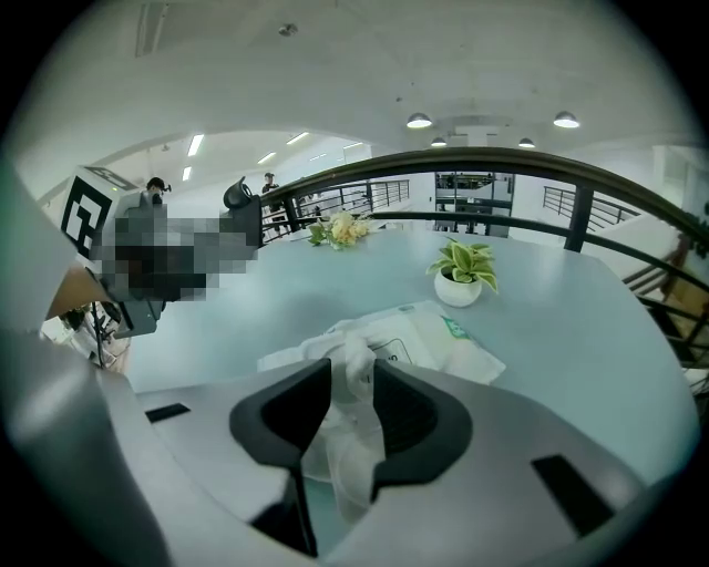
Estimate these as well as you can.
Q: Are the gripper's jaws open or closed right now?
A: Mostly closed, pinching something white
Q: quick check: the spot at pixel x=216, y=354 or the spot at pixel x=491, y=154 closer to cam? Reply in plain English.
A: The closer one is the spot at pixel x=216, y=354.
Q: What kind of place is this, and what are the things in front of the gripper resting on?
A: They rest on a smooth, pale table beside a dark railing in a bright, white indoor space.
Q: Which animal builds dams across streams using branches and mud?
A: The beaver
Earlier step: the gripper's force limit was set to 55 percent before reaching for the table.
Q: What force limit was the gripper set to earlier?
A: The gripper's force limit was set to 55 percent.
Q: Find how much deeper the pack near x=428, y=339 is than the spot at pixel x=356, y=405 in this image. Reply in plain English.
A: My estimate is 35 mm.
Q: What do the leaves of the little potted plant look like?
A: They are green with pale yellowish edges.
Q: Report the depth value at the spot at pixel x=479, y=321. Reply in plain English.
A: Looks like 172 mm.
